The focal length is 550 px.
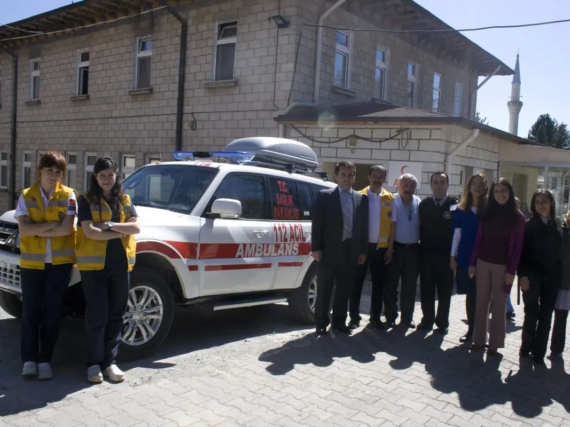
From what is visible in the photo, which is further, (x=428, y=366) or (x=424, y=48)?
(x=424, y=48)

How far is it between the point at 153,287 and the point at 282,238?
1.74m

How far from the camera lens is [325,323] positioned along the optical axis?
6.06 metres

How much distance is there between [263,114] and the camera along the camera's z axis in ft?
40.8

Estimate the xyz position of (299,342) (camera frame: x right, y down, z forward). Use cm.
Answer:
(16, 137, 581)

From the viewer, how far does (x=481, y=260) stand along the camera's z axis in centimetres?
562

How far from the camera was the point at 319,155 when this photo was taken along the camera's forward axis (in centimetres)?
1175

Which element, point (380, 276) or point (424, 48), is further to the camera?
point (424, 48)

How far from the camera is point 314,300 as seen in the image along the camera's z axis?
6715 mm

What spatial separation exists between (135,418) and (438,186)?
13.6 feet

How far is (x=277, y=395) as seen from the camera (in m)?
4.31

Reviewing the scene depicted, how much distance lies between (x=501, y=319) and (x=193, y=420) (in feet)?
11.2

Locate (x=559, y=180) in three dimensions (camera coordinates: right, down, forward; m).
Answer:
(7.02, -0.84, 13.88)

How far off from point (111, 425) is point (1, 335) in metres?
2.51

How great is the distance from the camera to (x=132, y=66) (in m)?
15.4

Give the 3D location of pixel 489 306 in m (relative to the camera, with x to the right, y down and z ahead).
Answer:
(2.18, 0.99, 5.78)

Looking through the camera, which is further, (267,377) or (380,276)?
(380,276)

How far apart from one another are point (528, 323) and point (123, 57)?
44.0ft

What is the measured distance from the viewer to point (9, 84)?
66.0ft

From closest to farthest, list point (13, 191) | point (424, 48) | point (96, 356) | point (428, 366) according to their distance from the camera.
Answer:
point (96, 356), point (428, 366), point (424, 48), point (13, 191)

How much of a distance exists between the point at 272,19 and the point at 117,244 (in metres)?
9.11

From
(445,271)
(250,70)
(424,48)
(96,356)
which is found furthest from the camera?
(424,48)

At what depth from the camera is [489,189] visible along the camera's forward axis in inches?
230
